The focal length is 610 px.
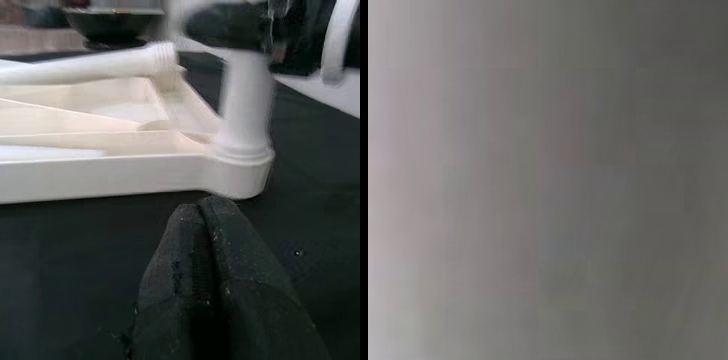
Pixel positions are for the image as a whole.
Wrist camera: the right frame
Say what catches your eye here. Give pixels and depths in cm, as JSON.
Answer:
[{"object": "leg", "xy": [563, 141], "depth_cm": 4.6}]

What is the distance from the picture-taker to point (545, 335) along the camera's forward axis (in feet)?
0.177

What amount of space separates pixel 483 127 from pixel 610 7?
1.2cm

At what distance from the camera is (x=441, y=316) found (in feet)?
0.176

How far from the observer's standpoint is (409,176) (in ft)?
0.160

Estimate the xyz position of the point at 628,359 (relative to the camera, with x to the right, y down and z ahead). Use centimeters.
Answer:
(0.7, 1.5, 5.6)

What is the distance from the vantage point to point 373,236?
0.172 ft

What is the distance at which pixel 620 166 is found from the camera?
0.048 metres

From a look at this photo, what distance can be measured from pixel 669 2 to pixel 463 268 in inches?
1.02

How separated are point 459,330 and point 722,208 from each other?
2.4cm

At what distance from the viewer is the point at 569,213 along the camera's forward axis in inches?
1.93

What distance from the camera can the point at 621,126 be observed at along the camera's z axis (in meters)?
0.046

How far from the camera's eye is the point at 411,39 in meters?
0.044

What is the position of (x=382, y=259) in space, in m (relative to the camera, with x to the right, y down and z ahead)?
(-0.014, 0.007, 0.053)
